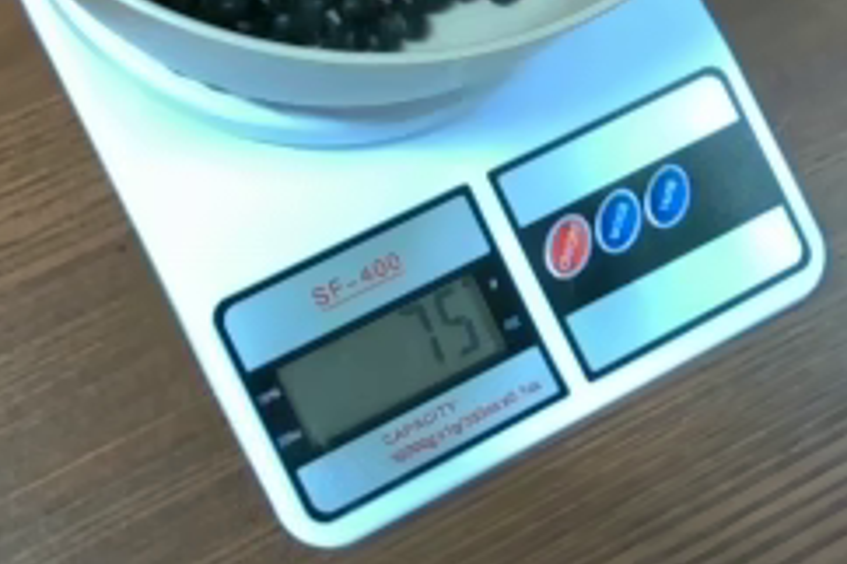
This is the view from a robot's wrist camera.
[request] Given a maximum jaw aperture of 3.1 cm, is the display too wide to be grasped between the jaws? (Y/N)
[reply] N
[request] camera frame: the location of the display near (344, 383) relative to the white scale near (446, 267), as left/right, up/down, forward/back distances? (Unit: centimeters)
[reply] 2.4 cm left, then 2.6 cm down, then 0.6 cm back
